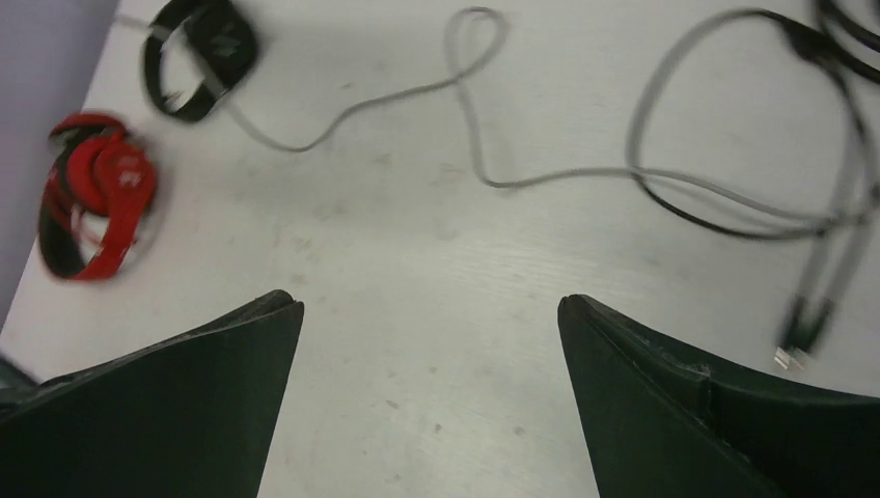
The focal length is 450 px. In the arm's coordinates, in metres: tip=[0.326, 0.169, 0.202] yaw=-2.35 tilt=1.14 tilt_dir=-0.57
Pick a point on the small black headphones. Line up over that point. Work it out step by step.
Small black headphones: pixel (221, 36)
Where the gripper would land: (544, 328)
Offset right in the picture ≈ -0.302 m
Offset up in the picture ≈ 0.298 m
Picture right, in the arm's axes = (cos(yaw), sin(yaw)) = (cos(-2.35), sin(-2.35)) = (-0.703, -0.711)
Picture up, in the arm's axes = (-sin(yaw), cos(yaw)) = (0.711, -0.703)
Move = offset right · picture right + offset up · picture up = -0.302 · (-0.703, -0.711) + 0.298 · (0.711, -0.703) = (0.424, 0.005) m
New position = tip + move = (0.326, 0.169) + (0.424, 0.005) = (0.750, 0.174) m
Length of the move = √(0.424² + 0.005²) = 0.424 m
Lined up already (within 0.02 m)? 0.424 ≥ 0.02, so no
